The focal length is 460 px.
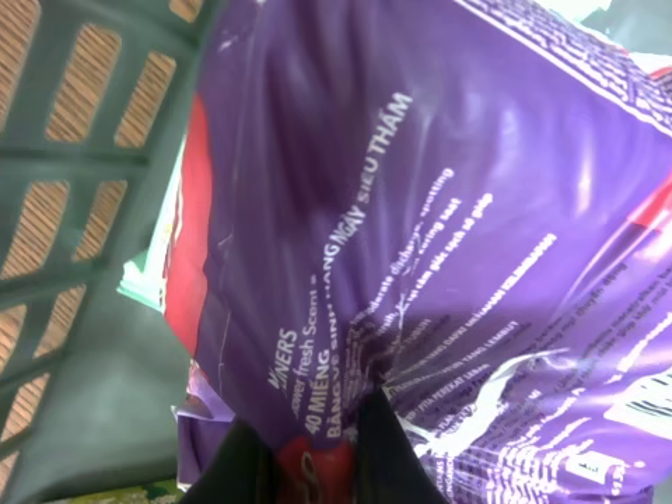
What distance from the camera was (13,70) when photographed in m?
0.08

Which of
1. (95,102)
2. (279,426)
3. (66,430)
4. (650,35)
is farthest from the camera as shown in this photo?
(66,430)

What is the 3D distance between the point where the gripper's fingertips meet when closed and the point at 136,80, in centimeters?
8.8

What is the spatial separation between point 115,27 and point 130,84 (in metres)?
0.02

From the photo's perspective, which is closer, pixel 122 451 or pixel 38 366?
pixel 38 366

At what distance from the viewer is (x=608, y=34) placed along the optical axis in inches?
4.95

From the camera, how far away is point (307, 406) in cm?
7.5

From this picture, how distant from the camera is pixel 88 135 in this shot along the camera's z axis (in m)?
0.10

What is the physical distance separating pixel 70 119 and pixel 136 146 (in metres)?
0.03

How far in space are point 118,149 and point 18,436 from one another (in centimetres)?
10.9

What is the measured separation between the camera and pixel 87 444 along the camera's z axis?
0.559 feet

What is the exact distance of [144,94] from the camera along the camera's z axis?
0.12m

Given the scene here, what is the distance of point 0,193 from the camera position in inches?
3.51

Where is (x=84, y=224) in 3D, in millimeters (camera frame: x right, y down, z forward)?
(-69, -7, 120)

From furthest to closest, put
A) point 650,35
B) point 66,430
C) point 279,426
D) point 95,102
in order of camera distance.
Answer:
point 66,430 > point 650,35 > point 95,102 > point 279,426

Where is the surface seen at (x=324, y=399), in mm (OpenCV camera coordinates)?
(-2, 24, 75)

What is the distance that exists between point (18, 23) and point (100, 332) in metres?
0.11

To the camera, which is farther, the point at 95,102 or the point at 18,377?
the point at 18,377

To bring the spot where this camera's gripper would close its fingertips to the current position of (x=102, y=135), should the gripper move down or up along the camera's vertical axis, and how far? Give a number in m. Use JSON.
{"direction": "up", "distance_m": 0.063}

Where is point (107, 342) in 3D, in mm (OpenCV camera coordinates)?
(-82, 32, 156)

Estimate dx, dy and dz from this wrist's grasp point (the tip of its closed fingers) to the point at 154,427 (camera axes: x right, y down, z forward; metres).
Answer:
(-0.061, 0.033, 0.072)

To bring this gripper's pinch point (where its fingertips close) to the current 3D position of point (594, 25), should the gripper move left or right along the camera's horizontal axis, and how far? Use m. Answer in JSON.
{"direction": "right", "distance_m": 0.076}

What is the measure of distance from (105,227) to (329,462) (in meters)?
0.10

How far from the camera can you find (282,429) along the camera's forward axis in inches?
2.93

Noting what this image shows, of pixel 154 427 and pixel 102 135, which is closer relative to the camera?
pixel 102 135

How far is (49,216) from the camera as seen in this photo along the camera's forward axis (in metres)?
0.11
